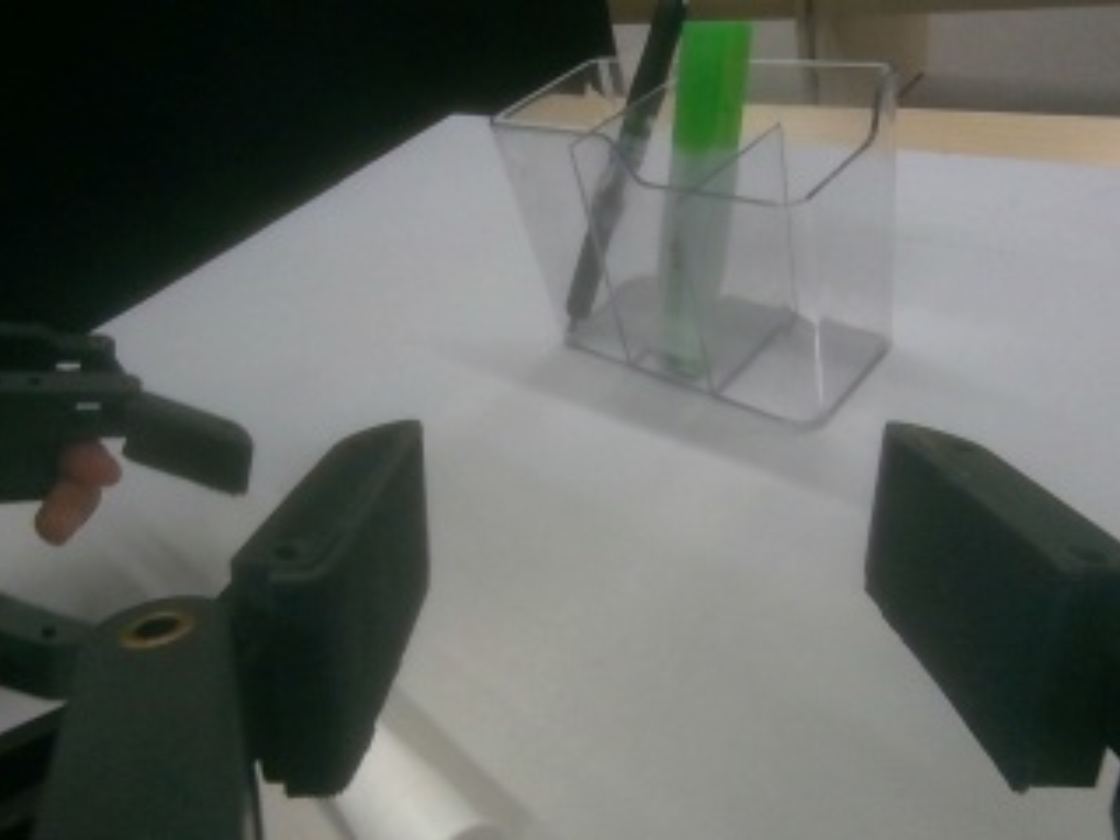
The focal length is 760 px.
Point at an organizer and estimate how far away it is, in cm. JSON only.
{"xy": [757, 327], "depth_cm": 24.7}
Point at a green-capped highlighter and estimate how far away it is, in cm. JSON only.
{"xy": [719, 43], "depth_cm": 24.8}
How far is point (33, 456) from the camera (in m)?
0.233
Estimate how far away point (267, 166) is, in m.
1.114
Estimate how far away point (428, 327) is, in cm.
37.9
